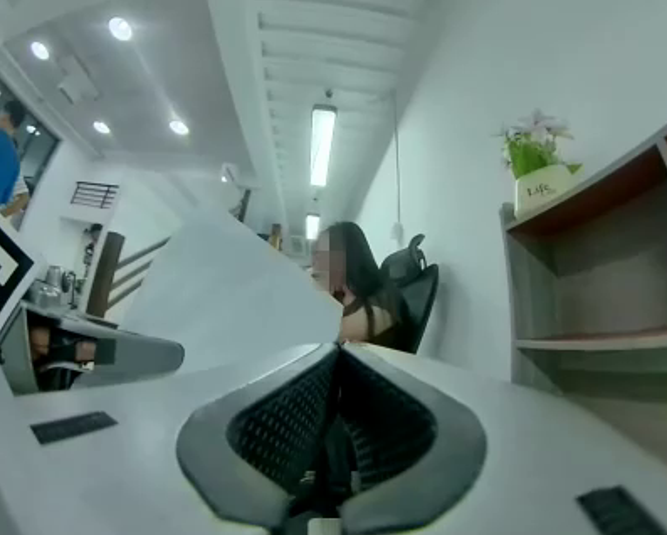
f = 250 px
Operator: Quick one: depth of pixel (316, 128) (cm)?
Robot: Pixel (316, 128) sits about 195.0 cm away.
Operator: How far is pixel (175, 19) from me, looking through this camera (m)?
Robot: It's 1.445 m away.
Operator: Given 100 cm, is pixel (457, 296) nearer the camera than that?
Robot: Yes
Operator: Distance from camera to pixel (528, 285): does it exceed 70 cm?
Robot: No
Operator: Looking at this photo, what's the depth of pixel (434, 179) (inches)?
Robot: Its depth is about 42.9 in.
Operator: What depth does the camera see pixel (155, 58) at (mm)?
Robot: About 1842 mm.
